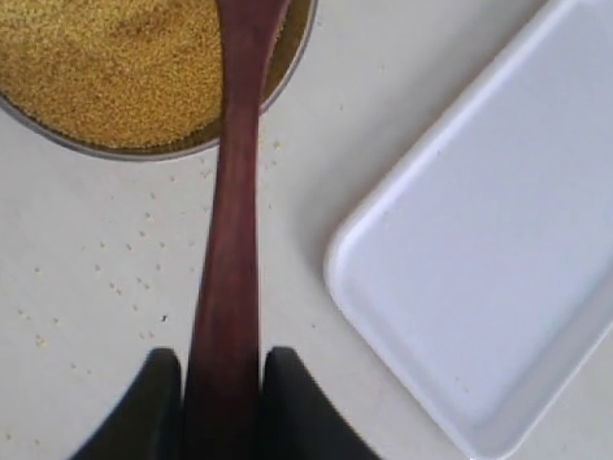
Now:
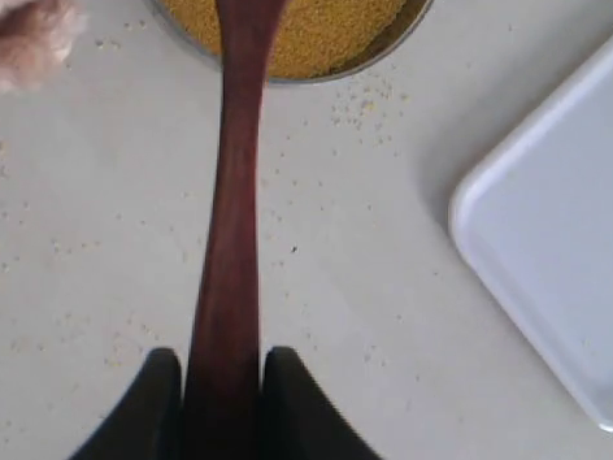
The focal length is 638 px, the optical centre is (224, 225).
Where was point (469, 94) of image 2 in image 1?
[341, 139]
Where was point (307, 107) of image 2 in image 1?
[172, 161]
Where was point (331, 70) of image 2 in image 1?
[193, 134]
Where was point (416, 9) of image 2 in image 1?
[282, 69]
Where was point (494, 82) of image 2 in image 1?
[364, 125]
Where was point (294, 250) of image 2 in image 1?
[164, 319]
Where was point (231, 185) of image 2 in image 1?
moved
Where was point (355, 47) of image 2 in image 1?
[217, 107]
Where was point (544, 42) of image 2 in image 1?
[412, 82]
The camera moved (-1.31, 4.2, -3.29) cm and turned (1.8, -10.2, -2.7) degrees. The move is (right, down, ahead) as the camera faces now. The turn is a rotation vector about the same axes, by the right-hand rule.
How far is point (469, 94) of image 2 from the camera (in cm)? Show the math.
Same point in image 1: (341, 139)
Lens distortion: small
With the camera's turn undone = (341, 139) rotated by (-1.8, 10.2, 2.7) degrees = (467, 164)
Disparity in y = 164 - 94 = 70 px
Pixels from centre = 164 - 225 = -61 px
Depth = (focal length * move down - pixels from centre * move ahead) / disparity = (638 * 4.2 - (-61) * (-3.29)) / 70 = (2679.6 - 200.69) / 70 = 2478.91 / 70 = 35.4 cm
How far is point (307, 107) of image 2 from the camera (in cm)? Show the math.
Same point in image 1: (172, 161)
Lens distortion: small
With the camera's turn undone = (172, 161) rotated by (-1.8, 10.2, 2.7) degrees = (288, 181)
Disparity in y = 181 - 107 = 74 px
Pixels from centre = 181 - 225 = -44 px
Depth = (focal length * move down - pixels from centre * move ahead) / disparity = (638 * 4.2 - (-44) * (-3.29)) / 74 = (2679.6 - 144.76) / 74 = 2534.84 / 74 = 34.3 cm
